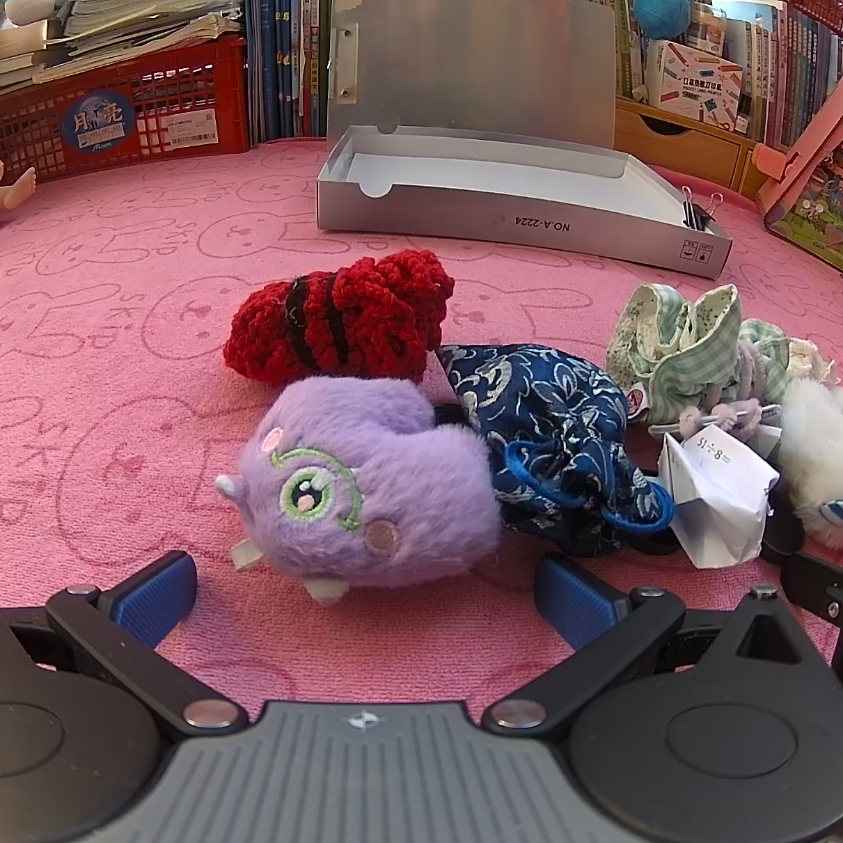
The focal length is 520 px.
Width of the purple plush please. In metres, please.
0.070 m.

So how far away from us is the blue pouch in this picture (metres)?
0.152 m.

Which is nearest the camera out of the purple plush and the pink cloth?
The purple plush.

